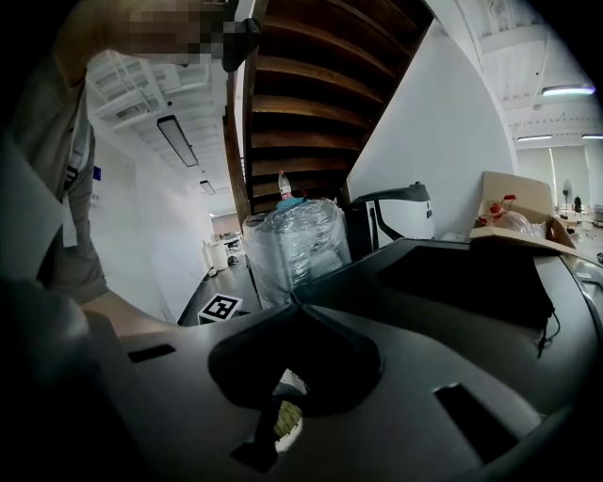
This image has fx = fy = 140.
Question: Calculate the distance from the surface at (202, 243) to the surface at (177, 215).
Options: 4.5 ft | 2.7 ft
Answer: 4.5 ft

Question: Please estimate how far the surface at (225, 224) lies from the surface at (294, 241).
Options: 8.8 ft | 4.2 ft | 18.3 ft | 2.0 ft
Answer: 18.3 ft

Question: Quick one: depth of the surface at (249, 281)?
Options: 21.5 ft | 34.8 ft | 13.3 ft | 8.2 ft
Answer: 8.2 ft

Question: the camera and the surface at (294, 241) less than 1.1 ft apart?
Options: Yes | No
Answer: No

Question: So is the surface at (177, 215) further from the camera than 20 ft, would you say?
Options: No | Yes
Answer: No

Question: Which is the more distant of the surface at (190, 298) and the surface at (269, 273)?
Options: the surface at (269, 273) | the surface at (190, 298)
Answer: the surface at (190, 298)

